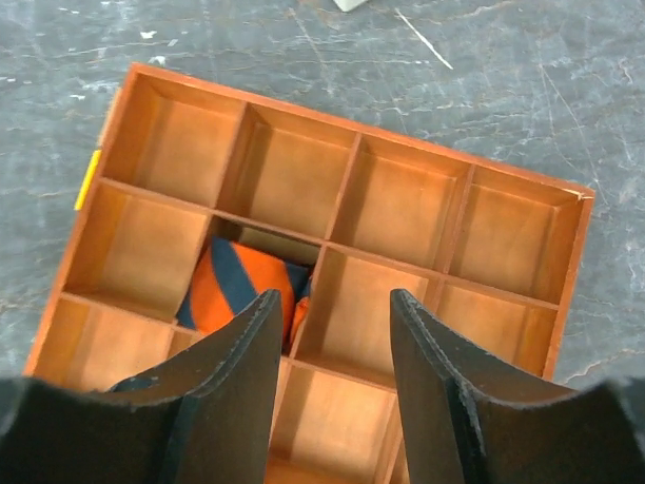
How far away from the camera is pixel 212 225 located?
12.73 inches

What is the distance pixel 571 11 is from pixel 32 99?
45.5 centimetres

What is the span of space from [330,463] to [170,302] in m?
0.174

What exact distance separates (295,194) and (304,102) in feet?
0.252

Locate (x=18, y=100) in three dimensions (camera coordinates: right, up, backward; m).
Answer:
(-0.250, 0.116, -0.384)

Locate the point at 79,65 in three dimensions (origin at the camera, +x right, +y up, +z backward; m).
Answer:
(-0.201, 0.146, -0.385)

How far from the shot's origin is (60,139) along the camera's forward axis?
0.379 m

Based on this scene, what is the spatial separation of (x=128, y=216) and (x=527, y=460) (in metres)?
0.369

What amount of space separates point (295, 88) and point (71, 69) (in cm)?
18.7

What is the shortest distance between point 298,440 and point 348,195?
0.190 metres

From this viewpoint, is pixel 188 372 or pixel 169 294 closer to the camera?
pixel 188 372

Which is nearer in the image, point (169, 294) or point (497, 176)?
point (497, 176)

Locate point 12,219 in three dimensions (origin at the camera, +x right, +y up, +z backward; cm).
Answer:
(-24.9, 1.8, -37.3)

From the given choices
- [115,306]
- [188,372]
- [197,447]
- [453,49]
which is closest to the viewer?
[197,447]

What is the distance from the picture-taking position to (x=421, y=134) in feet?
1.209

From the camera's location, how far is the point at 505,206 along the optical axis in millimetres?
356

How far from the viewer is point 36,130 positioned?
38.0 cm

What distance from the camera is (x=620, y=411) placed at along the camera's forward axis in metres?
0.031

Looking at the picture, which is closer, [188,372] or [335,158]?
[188,372]

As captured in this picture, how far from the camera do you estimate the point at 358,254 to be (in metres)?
0.326

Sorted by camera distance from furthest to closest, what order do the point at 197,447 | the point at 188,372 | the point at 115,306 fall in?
the point at 115,306, the point at 188,372, the point at 197,447

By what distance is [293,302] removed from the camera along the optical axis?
0.305 metres

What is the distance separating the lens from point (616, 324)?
1.138 ft
